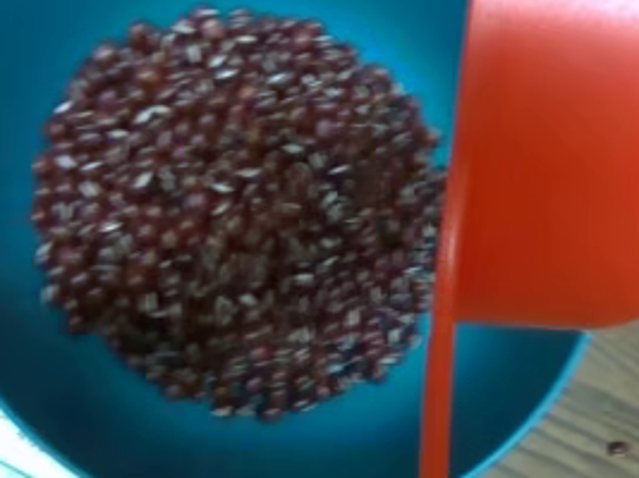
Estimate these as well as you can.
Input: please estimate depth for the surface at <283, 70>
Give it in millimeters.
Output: Roughly 245 millimeters.
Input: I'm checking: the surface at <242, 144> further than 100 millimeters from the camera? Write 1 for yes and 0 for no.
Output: 1
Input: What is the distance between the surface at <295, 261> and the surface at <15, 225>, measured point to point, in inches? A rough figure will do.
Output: Roughly 3 inches.
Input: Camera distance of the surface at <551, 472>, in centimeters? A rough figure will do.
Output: Estimated at 29 centimeters.
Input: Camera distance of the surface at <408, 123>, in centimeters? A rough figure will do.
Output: The surface at <408, 123> sits about 25 centimeters away.
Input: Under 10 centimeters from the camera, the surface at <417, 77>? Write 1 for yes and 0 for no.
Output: 0
